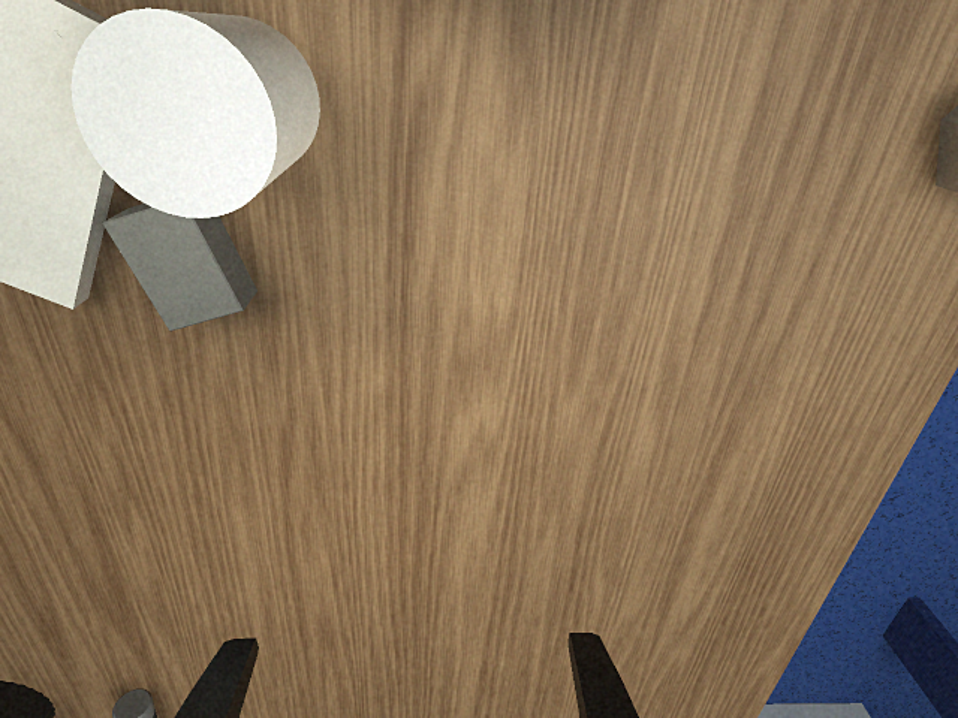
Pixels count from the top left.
### What lateral offset separates the block seen at (x=183, y=264) from the gripper's fingertips?
Compared with the fingertips, the block seen at (x=183, y=264) sits off to the side by 0.076 m left.

### wrist cam: the cylinder above or below the jaws' center line, how far
In end-effector coordinates, the vertical delta from the gripper's pointing axis to the cylinder is 0.104 m up.

### How close are the fingertips to point (x=202, y=340), distance-wise?
The separation between the fingertips and point (x=202, y=340) measures 0.141 m.

### If I want the jaws centered on the block seen at (x=183, y=264) vertically in the wrist view, how far up or down do I go?
Relative to where the jaws point in the wrist view, the block seen at (x=183, y=264) is 0.056 m up.

### tcp to the block seen at (x=183, y=264) along the approach axis, how far
The approach depth from the fingertips to the block seen at (x=183, y=264) is about 0.093 m.

### For alignment with point (x=861, y=123), how should the TCP move across and up or down in its own frame?
The in-plane displacement between the gripper axis and point (x=861, y=123) amounts to 0.142 m right and 0.093 m up.

### Please say whether the cylinder lies to the right of the robot's hand.
no

### Estimate how far from the lens point (x=861, y=123) is.
The estimated depth of point (x=861, y=123) from the camera is 0.185 m.

